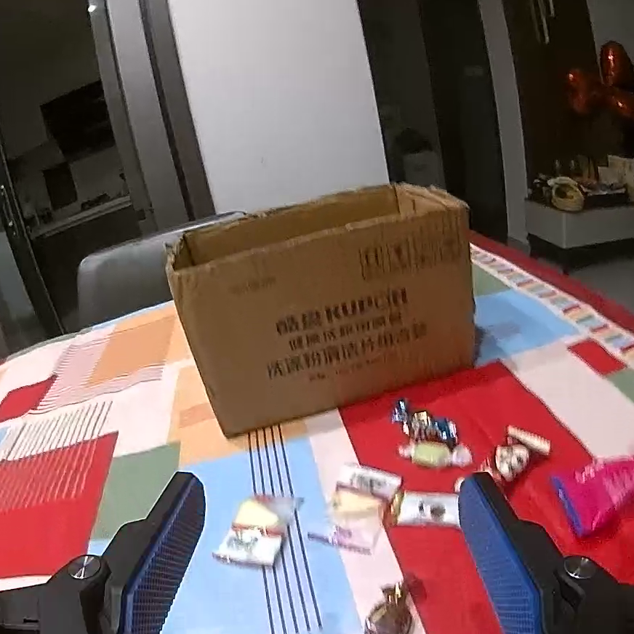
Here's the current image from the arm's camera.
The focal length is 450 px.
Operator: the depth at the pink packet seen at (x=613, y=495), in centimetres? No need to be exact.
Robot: 22
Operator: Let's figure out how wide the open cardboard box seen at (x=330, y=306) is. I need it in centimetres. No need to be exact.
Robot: 23
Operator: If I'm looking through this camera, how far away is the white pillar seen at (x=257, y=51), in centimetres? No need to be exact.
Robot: 115
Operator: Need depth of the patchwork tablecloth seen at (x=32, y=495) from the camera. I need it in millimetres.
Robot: 343
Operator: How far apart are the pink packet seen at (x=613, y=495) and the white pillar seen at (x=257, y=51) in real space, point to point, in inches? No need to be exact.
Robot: 58
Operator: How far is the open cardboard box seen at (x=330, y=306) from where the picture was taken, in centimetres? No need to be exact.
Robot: 33
